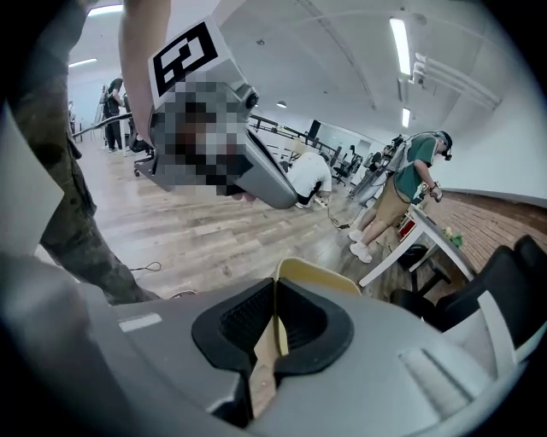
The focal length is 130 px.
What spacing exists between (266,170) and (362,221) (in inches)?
67.22

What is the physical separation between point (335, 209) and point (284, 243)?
4.768 ft

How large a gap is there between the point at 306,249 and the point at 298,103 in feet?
19.566

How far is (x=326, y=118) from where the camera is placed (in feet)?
14.083

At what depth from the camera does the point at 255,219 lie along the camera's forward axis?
1.249 meters

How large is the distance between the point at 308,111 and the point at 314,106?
1.034 feet

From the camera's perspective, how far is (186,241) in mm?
809

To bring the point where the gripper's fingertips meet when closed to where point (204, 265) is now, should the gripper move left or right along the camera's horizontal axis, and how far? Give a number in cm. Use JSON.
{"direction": "left", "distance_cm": 43.6}

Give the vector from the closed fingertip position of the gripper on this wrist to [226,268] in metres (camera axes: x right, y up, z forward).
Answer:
(-0.299, -0.292, 0.663)

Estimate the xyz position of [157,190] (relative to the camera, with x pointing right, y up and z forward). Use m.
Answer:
(-1.254, 0.264, 1.092)

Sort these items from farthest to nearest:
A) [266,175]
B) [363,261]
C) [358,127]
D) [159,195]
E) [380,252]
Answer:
[358,127] → [380,252] → [363,261] → [159,195] → [266,175]

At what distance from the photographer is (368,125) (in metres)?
3.609

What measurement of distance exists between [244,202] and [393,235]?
300.1cm

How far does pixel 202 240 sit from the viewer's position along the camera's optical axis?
0.870m

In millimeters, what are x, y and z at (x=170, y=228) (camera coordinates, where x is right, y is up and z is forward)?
(-804, -102, 837)

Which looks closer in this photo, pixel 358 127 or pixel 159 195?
pixel 159 195

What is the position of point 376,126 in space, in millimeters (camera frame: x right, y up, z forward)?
(3810, 3312, 3476)

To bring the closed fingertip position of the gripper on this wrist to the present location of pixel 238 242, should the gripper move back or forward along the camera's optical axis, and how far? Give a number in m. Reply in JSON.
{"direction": "forward", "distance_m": 0.857}

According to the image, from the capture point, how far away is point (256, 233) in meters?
1.111

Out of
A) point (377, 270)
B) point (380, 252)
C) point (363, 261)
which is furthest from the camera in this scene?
point (380, 252)

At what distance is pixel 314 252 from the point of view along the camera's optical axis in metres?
1.139

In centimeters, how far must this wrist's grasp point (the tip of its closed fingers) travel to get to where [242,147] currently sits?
10.9

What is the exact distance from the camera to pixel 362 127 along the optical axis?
149.62 inches

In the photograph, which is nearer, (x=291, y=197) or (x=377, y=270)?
(x=291, y=197)

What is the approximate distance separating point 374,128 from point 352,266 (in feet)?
17.747

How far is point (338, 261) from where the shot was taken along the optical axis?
111.7cm

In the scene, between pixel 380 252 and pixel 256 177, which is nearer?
pixel 256 177
